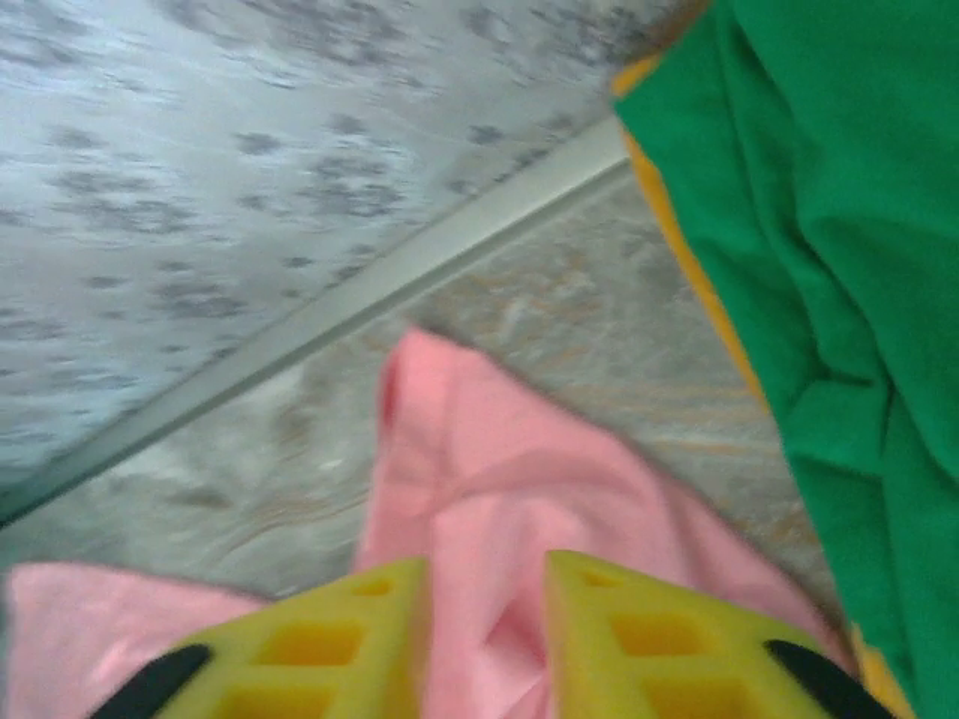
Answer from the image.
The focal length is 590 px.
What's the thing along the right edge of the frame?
It's a piece of green cloth with a yellow-orange layer showing along its left edge.
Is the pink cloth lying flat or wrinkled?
Wrinkled, with folds
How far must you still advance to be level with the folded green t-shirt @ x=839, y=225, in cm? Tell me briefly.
About 5.7cm along the axis.
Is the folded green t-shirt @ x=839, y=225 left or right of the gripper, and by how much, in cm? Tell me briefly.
7.7cm to the right to line up with the folded green t-shirt @ x=839, y=225.
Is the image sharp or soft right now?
It's soft and a bit blurry, including the gripper fingers at the bottom.
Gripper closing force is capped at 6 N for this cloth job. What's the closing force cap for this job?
The closing force is capped at 6 N.
